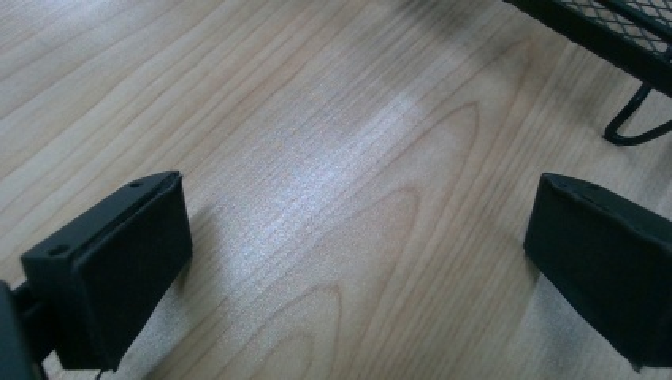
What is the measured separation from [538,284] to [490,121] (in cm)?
6.9

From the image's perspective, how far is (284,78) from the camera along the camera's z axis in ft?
0.490

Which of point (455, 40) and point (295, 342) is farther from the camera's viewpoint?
point (455, 40)

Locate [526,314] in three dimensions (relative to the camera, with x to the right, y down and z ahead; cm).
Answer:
(6.8, 4.4, 12.2)

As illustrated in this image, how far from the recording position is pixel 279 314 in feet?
0.385

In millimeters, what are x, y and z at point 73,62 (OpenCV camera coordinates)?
(-114, -55, 148)

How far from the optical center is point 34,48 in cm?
14.9

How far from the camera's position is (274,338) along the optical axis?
115 millimetres

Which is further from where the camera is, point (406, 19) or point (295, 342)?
point (406, 19)

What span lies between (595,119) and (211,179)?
0.166 meters

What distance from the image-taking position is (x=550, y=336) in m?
0.119

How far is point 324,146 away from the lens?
14.0 cm

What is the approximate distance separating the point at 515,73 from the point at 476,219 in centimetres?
7.5

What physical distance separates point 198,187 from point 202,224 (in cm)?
1.5

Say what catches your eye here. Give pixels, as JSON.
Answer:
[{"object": "wire rack", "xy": [625, 30]}]

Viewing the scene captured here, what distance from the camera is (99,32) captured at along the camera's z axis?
0.505 ft

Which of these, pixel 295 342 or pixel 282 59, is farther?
pixel 282 59

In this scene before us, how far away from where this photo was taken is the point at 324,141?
140 millimetres
